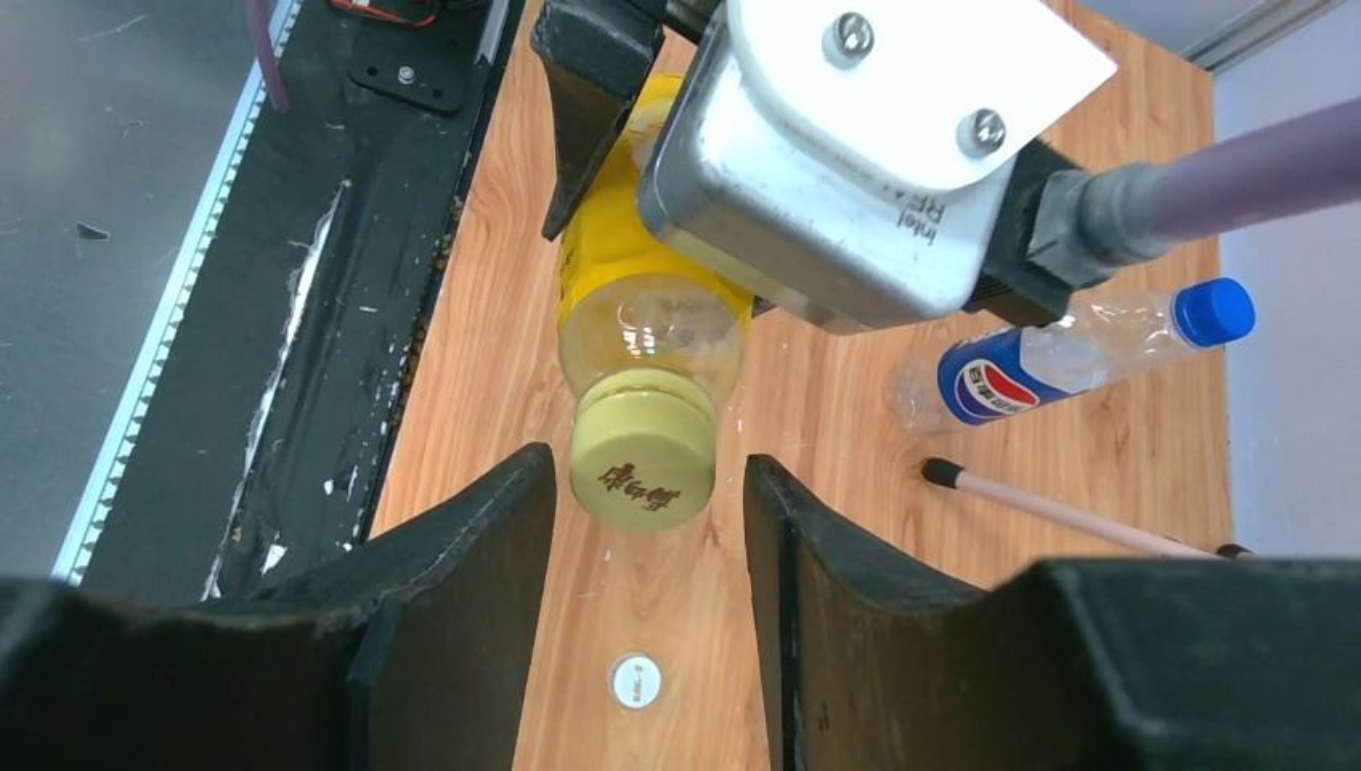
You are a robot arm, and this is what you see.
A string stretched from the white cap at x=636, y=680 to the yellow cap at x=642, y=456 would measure twelve inches.
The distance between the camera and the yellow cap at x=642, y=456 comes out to five inches.
